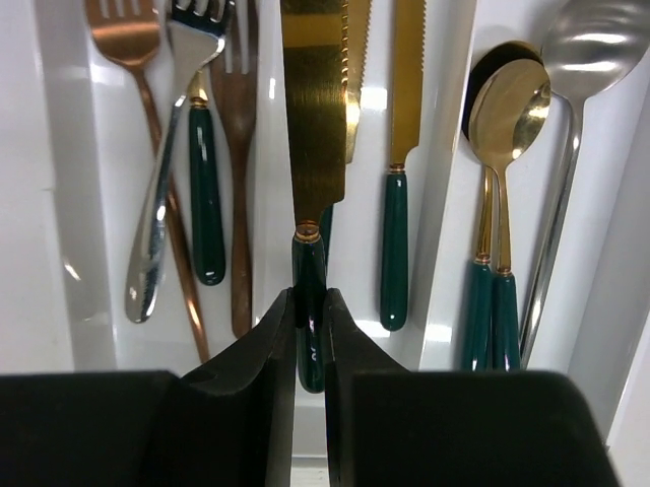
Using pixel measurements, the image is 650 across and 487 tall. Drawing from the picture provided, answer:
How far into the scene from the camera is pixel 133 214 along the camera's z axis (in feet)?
0.634

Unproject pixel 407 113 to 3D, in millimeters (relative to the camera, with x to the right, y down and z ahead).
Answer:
(37, -61, 184)

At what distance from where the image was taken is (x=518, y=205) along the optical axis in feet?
0.664

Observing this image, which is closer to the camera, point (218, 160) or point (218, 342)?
point (218, 160)

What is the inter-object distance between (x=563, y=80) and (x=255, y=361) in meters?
0.179

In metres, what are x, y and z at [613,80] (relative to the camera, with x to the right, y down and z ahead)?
(0.129, -0.075, 0.179)

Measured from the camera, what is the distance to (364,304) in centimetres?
21.4

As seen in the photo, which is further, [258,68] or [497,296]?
[497,296]

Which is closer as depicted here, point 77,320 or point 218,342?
point 77,320

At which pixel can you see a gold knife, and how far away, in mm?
(316, 122), 111 mm

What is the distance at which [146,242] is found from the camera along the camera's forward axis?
0.643 ft

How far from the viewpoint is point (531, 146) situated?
19.4 centimetres

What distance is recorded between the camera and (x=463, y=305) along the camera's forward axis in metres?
0.217

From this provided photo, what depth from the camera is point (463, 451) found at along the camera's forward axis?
3.0 cm

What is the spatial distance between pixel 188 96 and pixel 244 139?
30mm

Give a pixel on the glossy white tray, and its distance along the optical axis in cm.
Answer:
(447, 203), 19.1 cm

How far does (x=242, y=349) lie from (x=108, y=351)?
156 millimetres

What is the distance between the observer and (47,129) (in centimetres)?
15.3

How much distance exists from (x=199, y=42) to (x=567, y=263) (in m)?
0.211
